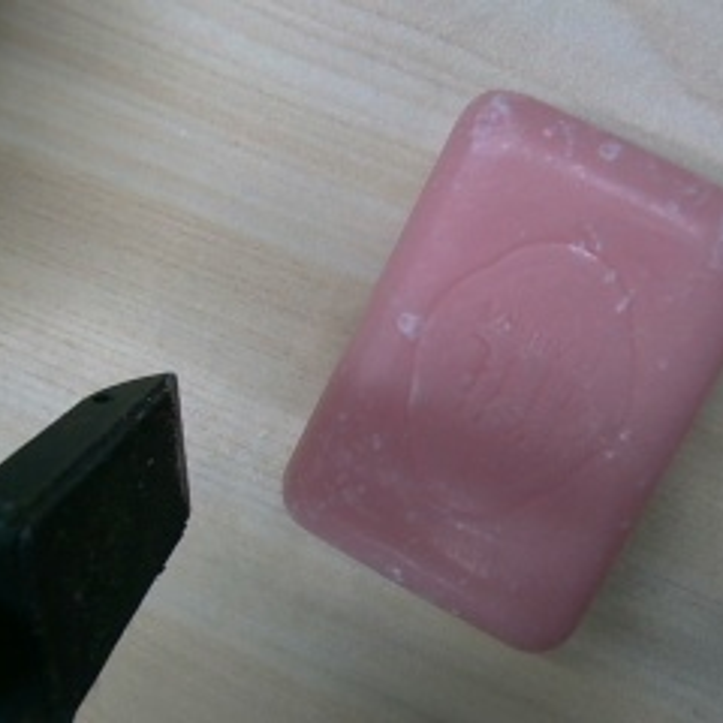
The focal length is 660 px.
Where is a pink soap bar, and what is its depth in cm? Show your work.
Position in the image: (576, 278)
Opposite edges: (404, 586), (641, 152)
Apparent size = √((641 - 404)² + (586 - 152)²) = 494 px
Physical size ≈ 7.4 cm
Distance = focal length · physical size / apparent size = 660 · 7.4 / 494 = 9.9 cm
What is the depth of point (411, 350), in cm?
9.8
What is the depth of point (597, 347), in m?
0.09
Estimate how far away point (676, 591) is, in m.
0.12
